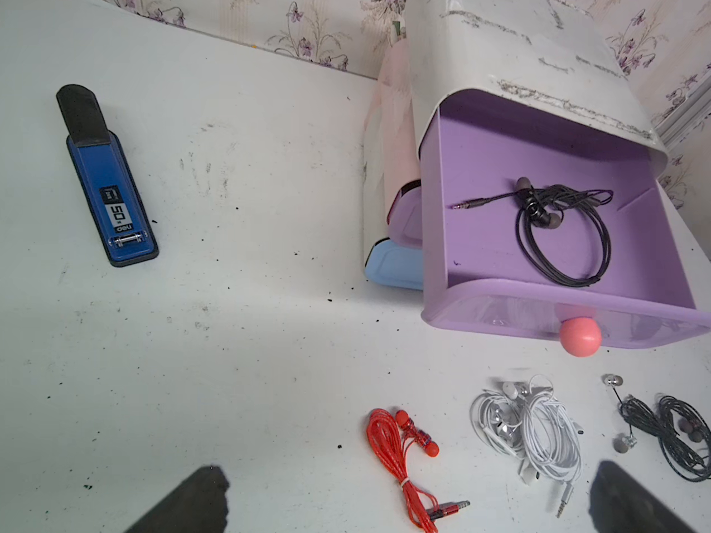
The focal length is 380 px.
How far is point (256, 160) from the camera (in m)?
0.434
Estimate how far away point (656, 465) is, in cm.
41.1
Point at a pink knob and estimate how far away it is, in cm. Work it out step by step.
Location: (580, 332)
Edges: (560, 339), (601, 334)
Apparent size = √((601 − 560)² + (339 − 334)²) = 41 px
Actual size ≈ 2.4 cm
Depth = focal length × actual size ÷ apparent size = 380 × 2.4 ÷ 41 = 22.2 cm
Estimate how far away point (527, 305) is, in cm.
20.3
